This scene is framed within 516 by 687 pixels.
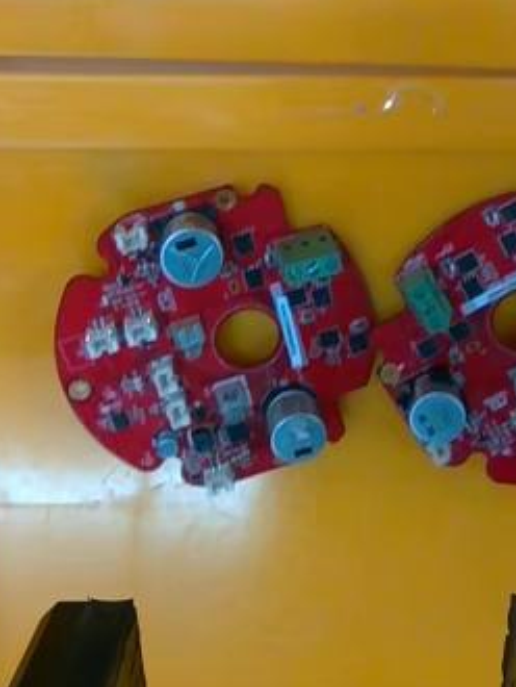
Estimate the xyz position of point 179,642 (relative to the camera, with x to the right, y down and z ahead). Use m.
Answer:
(-0.027, 0.106, 0.311)

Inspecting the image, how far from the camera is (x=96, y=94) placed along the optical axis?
0.505 ft

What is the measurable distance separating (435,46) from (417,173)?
0.078 m

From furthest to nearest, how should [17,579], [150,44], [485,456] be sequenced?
1. [17,579]
2. [485,456]
3. [150,44]

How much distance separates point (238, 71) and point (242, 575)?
0.634 ft

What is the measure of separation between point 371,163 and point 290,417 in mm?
75

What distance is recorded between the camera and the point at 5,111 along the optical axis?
156mm

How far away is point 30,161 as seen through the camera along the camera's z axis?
0.227 meters

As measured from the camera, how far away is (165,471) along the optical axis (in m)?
0.275

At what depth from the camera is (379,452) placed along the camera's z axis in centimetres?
26.7

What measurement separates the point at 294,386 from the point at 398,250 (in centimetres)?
5.1

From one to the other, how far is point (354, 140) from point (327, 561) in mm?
176

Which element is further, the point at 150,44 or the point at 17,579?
the point at 17,579

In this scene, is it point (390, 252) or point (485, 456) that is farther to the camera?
point (485, 456)

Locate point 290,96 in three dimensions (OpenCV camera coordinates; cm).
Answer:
(0.6, -4.7, 15.2)

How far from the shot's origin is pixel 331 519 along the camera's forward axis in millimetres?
281

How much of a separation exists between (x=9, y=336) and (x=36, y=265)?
0.026 m

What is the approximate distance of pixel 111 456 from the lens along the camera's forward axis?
10.76 inches

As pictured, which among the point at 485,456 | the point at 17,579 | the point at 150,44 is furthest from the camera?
the point at 17,579

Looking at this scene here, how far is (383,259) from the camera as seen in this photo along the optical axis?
0.235 metres

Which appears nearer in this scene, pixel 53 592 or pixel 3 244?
pixel 3 244

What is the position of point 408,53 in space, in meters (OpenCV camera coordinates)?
(0.028, -0.054, 0.147)

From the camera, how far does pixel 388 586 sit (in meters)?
0.294
